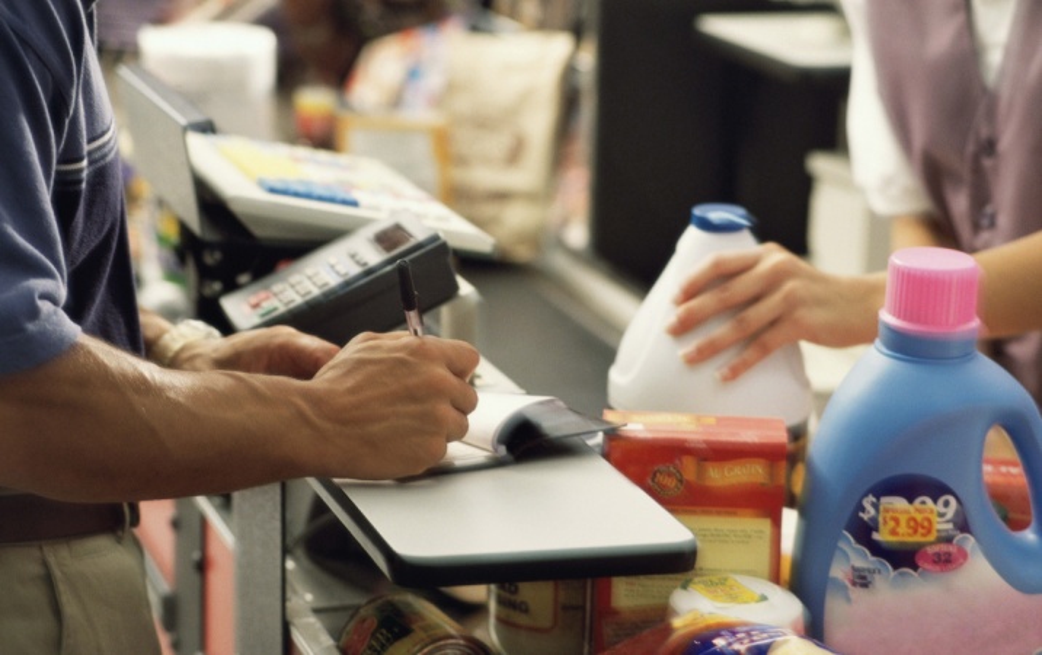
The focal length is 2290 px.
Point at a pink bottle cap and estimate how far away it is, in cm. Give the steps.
Location: (932, 291)
Edge pixels: (887, 284), (975, 299)
Size in pixels = √((975 - 887)² + (299 - 284)²) = 89 px
True size ≈ 6.1 cm
Depth = focal length · true size / size in pixels = 2290 · 6.1 / 89 = 157.0 cm
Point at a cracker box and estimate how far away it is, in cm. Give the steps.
Location: (703, 499)
Edge pixels: (598, 651), (744, 418)
Size in pixels = √((744 - 598)² + (651 - 418)²) = 275 px
True size ≈ 19.6 cm
Depth = focal length · true size / size in pixels = 2290 · 19.6 / 275 = 163.2 cm
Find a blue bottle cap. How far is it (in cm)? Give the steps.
Location: (721, 217)
Edge pixels: (691, 214), (756, 220)
Size in pixels = √((756 - 691)² + (220 - 214)²) = 65 px
True size ≈ 5.2 cm
Depth = focal length · true size / size in pixels = 2290 · 5.2 / 65 = 183.2 cm
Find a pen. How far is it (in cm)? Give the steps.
Location: (409, 299)
Edge pixels: (400, 259), (416, 335)
Size in pixels = √((416 - 400)² + (335 - 259)²) = 78 px
True size ≈ 5.8 cm
Depth = focal length · true size / size in pixels = 2290 · 5.8 / 78 = 170.3 cm
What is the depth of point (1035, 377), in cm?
216.2
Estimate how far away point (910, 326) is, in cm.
154.5
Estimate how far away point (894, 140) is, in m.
2.26
